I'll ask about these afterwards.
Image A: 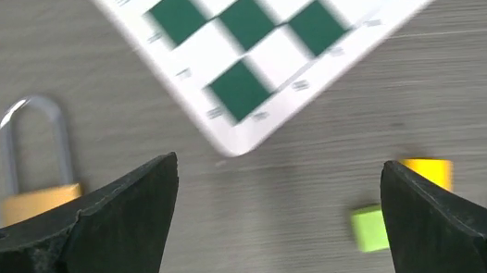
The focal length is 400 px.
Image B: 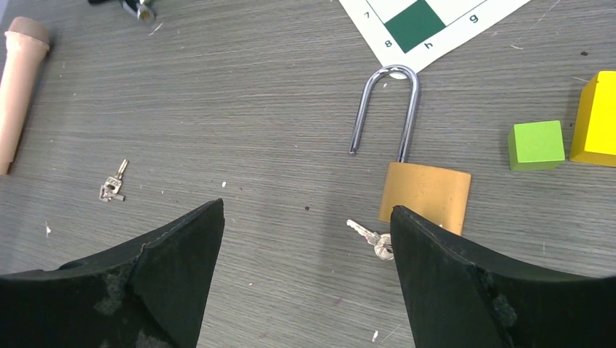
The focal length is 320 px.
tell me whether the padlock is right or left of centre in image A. left
